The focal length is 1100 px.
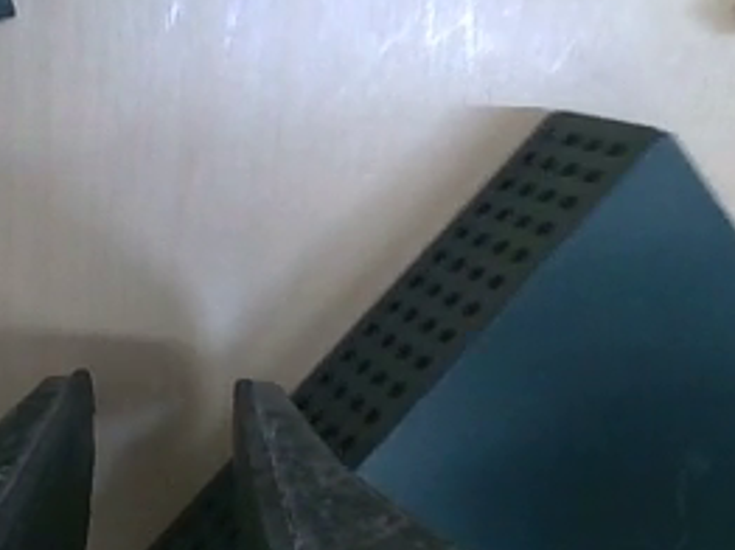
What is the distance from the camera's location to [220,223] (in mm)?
157

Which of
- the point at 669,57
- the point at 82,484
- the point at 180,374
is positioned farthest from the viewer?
the point at 669,57

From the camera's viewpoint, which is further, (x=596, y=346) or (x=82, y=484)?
(x=596, y=346)

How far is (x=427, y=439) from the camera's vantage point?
15.1 cm

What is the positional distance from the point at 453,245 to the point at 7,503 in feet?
0.30

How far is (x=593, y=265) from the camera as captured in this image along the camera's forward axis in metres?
0.16

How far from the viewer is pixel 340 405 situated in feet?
0.52

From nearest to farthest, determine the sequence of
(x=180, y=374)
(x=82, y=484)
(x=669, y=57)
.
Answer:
(x=82, y=484)
(x=180, y=374)
(x=669, y=57)

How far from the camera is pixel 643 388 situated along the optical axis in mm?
165

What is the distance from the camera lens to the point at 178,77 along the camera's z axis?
0.15 meters

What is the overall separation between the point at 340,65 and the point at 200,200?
0.03 meters

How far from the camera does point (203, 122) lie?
0.15 m

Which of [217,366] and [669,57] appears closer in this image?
[217,366]

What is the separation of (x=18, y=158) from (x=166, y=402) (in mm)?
42

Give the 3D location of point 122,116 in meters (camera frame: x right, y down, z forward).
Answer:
(-0.033, -0.022, 0.147)

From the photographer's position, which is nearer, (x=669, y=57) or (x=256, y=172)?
(x=256, y=172)

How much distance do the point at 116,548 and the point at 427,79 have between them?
0.08 metres

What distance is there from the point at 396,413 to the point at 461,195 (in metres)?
0.04

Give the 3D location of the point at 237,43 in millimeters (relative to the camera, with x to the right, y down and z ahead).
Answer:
(-18, -32, 152)

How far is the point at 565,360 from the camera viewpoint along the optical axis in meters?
0.16

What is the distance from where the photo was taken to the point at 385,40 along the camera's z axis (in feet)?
0.53

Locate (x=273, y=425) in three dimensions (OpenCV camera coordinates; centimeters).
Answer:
(-1.1, 1.7, 12.1)

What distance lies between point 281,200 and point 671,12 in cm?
7.2
